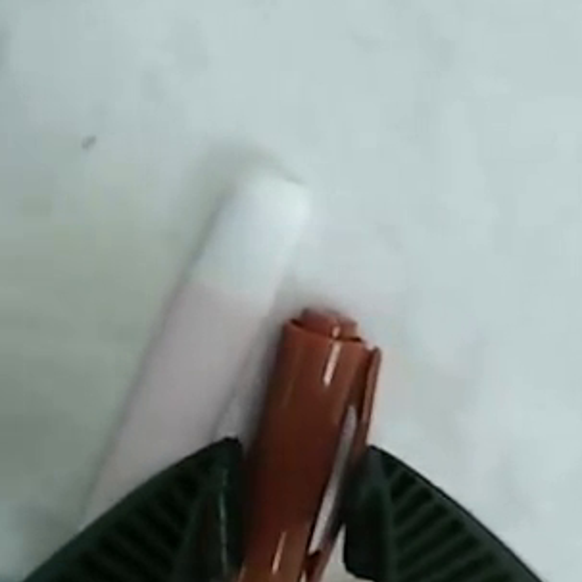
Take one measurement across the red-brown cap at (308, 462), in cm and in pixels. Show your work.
Real size ≈ 1.4 cm
Opposite edges: (251, 447), (341, 472)
Size in pixels = √((341 - 251)² + (472 - 447)²) = 93 px
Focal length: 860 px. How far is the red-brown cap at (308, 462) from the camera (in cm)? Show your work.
Depth = focal length × real size / size in pixels = 860 × 1.4 / 93 = 12.9 cm
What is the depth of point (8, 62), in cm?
11.4
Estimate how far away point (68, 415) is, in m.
0.133
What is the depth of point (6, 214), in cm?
12.3
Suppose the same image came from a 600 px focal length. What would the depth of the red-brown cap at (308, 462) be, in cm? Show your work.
Depth = focal length × real size / size in pixels = 600 × 1.4 / 93 = 9.0 cm
